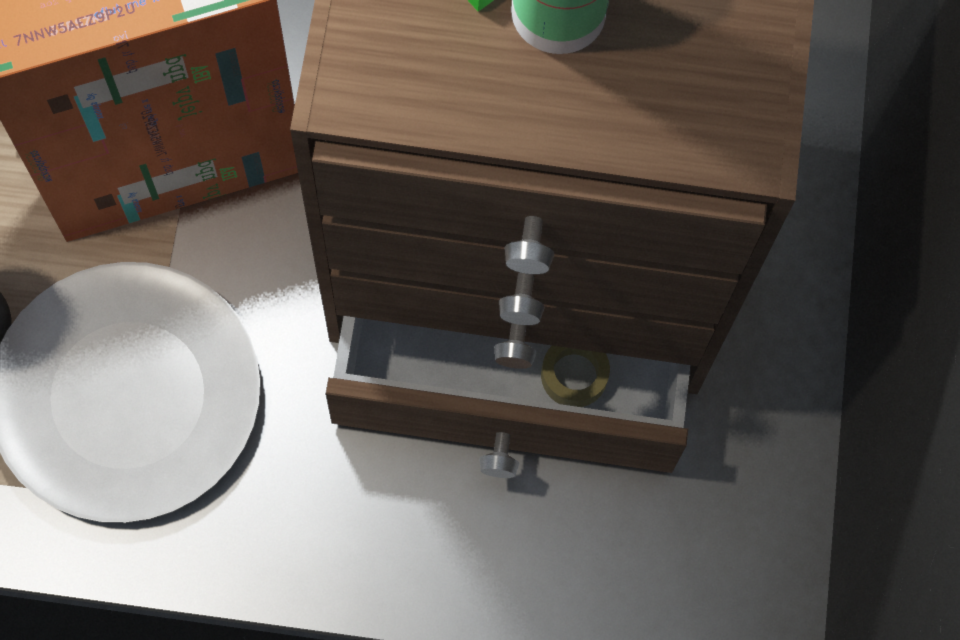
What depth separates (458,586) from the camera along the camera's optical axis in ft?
4.19

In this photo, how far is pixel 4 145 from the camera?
1.37 metres

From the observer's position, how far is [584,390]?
4.242ft

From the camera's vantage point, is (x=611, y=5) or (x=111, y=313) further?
(x=111, y=313)

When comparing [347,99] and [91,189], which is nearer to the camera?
[347,99]

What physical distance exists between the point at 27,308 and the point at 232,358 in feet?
0.50

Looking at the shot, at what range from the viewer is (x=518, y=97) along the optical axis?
98.2 cm

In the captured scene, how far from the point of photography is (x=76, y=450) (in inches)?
51.05

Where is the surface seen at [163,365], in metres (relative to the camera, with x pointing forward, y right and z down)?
(1.318, -0.229, 0.033)

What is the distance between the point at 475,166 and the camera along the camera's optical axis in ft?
3.22

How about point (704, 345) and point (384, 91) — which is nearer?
point (384, 91)

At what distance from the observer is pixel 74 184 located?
1263 mm

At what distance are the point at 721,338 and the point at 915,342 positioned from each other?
138mm

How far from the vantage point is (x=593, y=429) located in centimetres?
122.3

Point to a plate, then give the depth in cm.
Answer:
(125, 391), 131.1 cm

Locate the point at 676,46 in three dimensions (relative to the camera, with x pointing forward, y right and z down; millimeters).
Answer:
(994, 107, -149)

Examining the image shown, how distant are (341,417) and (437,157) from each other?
332 millimetres

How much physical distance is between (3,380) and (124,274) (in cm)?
11.4
